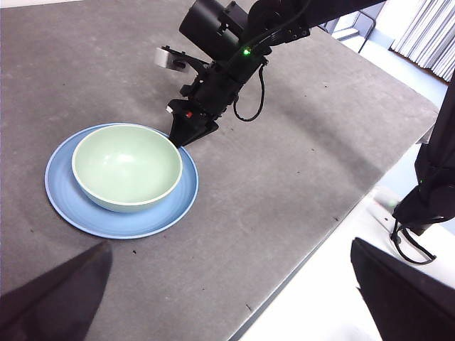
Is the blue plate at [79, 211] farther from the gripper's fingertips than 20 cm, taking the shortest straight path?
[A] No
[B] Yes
B
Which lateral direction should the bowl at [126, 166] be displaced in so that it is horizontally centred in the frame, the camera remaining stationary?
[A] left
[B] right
B
